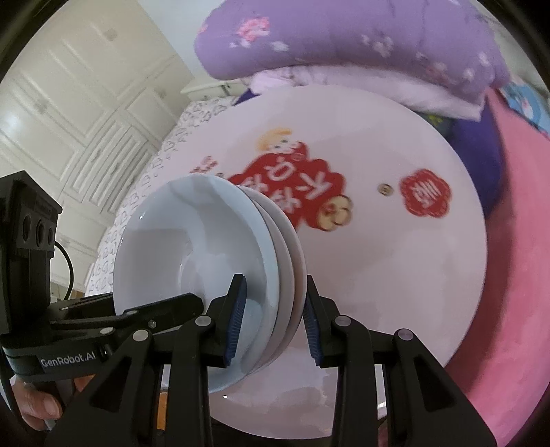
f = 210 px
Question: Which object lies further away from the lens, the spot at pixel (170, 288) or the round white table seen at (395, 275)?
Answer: the round white table seen at (395, 275)

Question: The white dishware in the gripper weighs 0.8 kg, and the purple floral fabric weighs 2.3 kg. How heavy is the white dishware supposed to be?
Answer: 0.8 kg

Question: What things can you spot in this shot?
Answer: Black gripper, white dishware, round printed surface, purple floral fabric, pink fabric, white cabinets, part of a hand

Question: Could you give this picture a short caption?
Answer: Gripper holding white dishware

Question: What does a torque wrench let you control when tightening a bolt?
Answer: How much torque is applied

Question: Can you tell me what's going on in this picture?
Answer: A black gripper is holding some white dishware above a round white surface with red printed designs, with purple floral fabric behind it.

